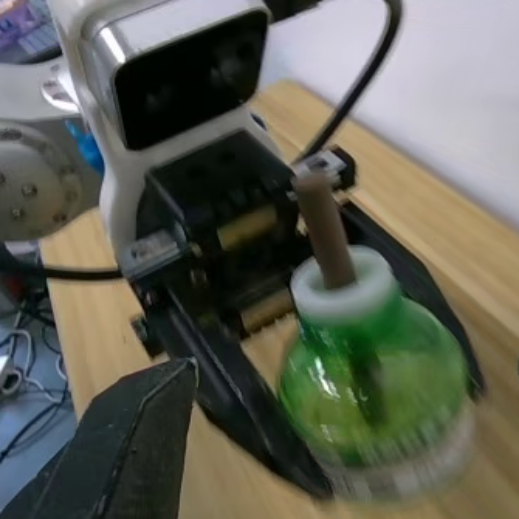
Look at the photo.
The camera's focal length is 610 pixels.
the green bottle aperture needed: 0.043 m
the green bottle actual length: 0.061 m
